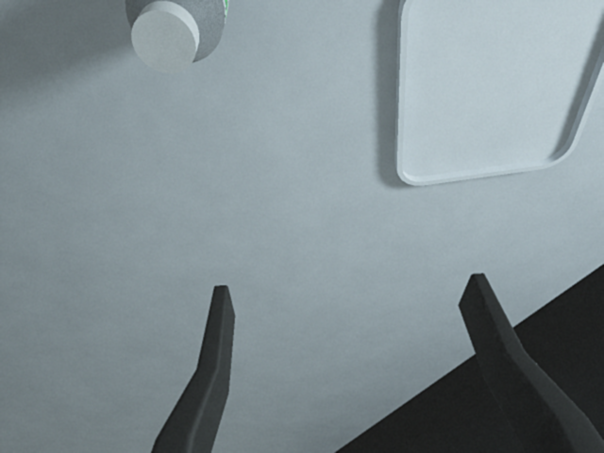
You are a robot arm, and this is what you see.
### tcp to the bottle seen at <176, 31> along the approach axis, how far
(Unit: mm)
roughly 129 millimetres

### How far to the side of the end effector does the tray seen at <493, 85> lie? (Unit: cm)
15.2 centimetres right

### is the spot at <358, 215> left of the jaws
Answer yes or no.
no

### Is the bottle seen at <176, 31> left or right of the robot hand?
left

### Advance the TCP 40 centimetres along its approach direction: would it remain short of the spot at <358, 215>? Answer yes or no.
no

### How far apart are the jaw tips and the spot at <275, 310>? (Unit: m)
roughly 0.449 metres

